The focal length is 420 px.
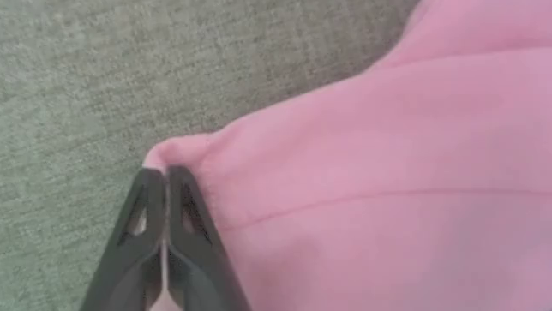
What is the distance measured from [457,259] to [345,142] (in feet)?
0.127

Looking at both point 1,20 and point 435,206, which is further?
point 435,206

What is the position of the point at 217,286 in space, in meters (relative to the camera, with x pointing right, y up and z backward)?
(-0.009, -0.021, -0.068)

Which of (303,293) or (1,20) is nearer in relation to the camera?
(1,20)

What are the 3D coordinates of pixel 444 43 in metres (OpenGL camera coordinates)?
(0.039, 0.027, -0.108)

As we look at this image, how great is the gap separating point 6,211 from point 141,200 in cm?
3.6

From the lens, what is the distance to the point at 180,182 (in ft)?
0.293

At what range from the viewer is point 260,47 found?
9.9 centimetres

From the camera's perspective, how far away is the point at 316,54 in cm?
10.3

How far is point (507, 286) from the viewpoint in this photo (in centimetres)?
11.9

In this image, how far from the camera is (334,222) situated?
10.5 cm

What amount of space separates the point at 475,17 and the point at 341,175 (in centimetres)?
4.9

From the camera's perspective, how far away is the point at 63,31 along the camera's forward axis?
0.087 meters

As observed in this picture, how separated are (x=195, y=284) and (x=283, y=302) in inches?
1.55

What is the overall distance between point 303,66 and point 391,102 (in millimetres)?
22

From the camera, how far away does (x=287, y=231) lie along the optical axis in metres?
0.103

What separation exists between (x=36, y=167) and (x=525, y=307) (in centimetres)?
12.6

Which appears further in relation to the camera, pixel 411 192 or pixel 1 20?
pixel 411 192

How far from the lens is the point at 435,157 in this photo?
0.109 metres

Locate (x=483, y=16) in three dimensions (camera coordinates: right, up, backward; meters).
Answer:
(0.048, 0.033, -0.109)

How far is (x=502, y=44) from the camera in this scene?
0.364 ft
